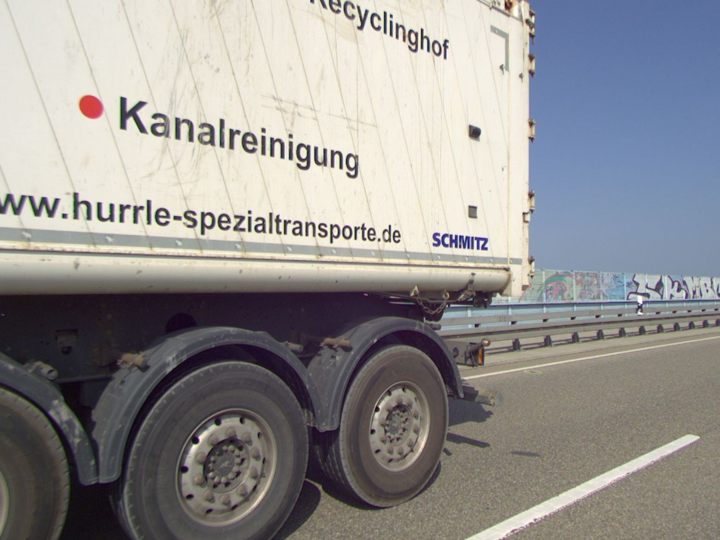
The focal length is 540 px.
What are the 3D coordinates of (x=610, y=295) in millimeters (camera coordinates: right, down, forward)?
(9703, 951, 21162)

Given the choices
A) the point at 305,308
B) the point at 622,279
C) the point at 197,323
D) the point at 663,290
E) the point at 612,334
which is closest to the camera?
the point at 305,308

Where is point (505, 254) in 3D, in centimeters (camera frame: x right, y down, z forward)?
(118, -12, 444)

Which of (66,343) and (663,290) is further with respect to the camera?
(663,290)

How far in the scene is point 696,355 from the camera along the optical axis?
37.7 ft

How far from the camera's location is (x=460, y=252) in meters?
4.25

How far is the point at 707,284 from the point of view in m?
27.5

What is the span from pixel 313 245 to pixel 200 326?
6.69ft

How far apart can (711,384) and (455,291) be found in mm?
5864

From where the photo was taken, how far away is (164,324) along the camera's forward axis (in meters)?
3.22

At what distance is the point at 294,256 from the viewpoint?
11.2ft

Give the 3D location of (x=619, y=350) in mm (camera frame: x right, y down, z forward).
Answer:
(5857, 1764, 12335)

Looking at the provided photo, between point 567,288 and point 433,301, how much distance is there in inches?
627

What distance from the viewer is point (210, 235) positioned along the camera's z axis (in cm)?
271

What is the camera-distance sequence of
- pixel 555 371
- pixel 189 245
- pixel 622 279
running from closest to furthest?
1. pixel 189 245
2. pixel 555 371
3. pixel 622 279

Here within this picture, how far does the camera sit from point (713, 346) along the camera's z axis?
13.3m

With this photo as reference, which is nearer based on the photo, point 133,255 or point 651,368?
point 133,255

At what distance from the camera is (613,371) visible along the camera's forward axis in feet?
30.9

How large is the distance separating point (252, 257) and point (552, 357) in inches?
358

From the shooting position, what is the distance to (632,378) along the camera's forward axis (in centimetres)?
862

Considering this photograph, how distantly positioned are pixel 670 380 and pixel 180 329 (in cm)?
752

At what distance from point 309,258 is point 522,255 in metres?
1.98
